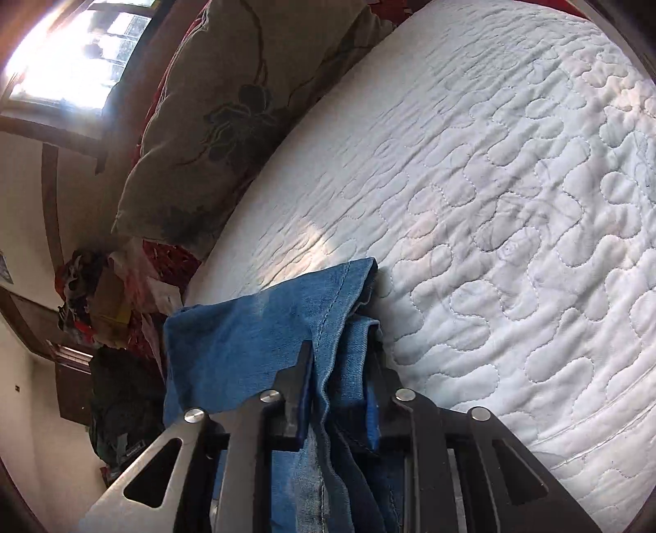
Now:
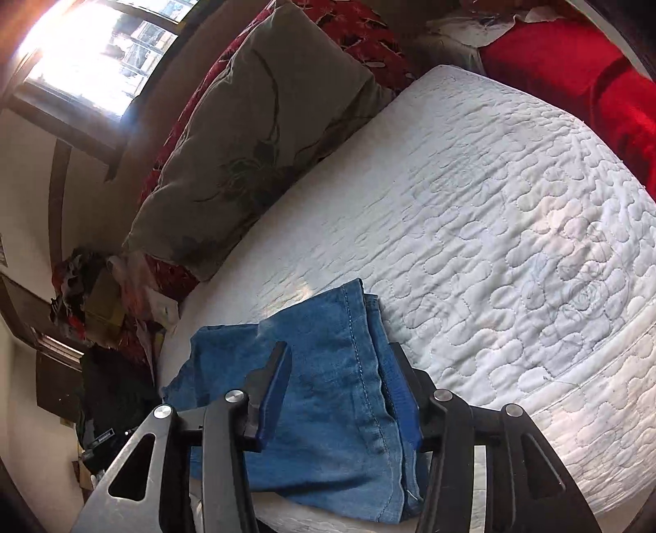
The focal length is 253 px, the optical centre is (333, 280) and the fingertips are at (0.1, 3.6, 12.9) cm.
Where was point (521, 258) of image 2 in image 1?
[616, 136]
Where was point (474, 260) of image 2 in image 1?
[560, 140]
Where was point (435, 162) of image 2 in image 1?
[463, 54]
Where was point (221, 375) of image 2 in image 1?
[197, 363]
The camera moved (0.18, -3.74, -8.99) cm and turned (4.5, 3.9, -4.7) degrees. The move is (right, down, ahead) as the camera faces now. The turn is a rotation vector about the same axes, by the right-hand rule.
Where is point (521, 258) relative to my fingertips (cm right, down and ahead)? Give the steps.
In image 1: (616, 136)
Lens distortion: too large to triangulate
Depth by eye ≈ 14.3 cm
Right of the camera ≈ 13.4 cm
Down from the camera ≈ -1.6 cm
Offset = (right, down, depth) - fingertips = (13.4, -1.6, 14.3) - (0.1, 3.6, 12.9) = (13.3, -5.2, 1.4) cm
Between the fingers? no
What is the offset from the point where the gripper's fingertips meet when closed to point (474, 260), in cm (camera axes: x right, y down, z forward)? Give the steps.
In image 1: (560, 140)
Lens distortion: too large to triangulate
Depth by eye ≈ 17.0 cm
Right of the camera ≈ 10.7 cm
Down from the camera ≈ -1.5 cm
Offset = (right, down, depth) - fingertips = (10.7, -1.5, 17.0) - (0.1, 3.6, 12.9) = (10.6, -5.1, 4.1) cm
Between the fingers? no
